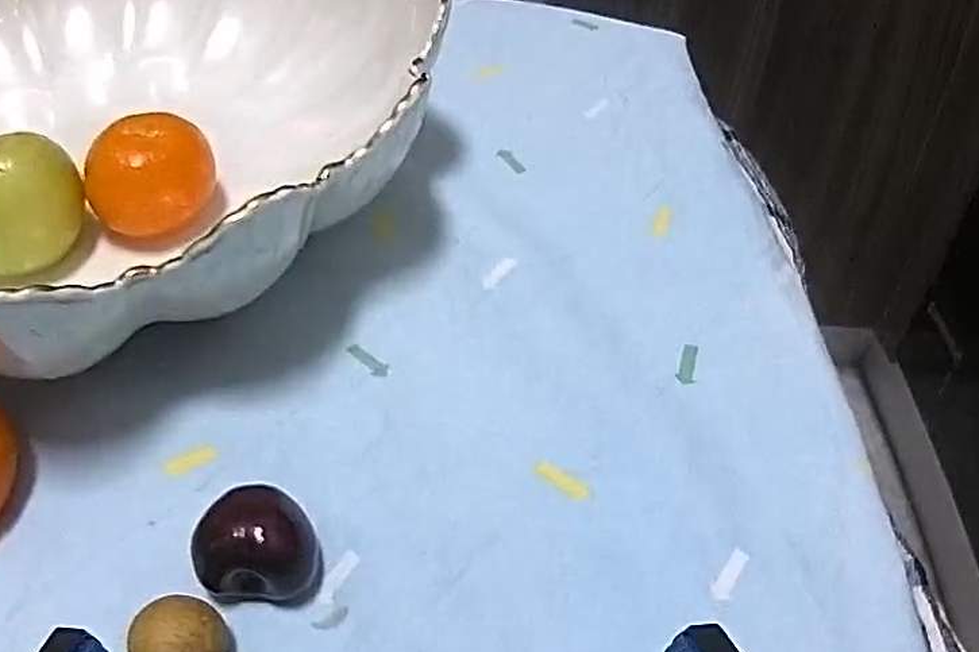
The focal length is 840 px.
(1) With the camera held level facing north, which way from centre lies the dark fruit seen at (255, 550), east or west?
Solution: West
(2) To drag the dark fruit seen at (255, 550) toward the centre of the photo, which way should it be pulled, right or left?
Solution: Right
(3) Were the photo reflected across its vertical midline, where would the small tan fruit seen at (173, 640) end up, right or left?
Solution: Right
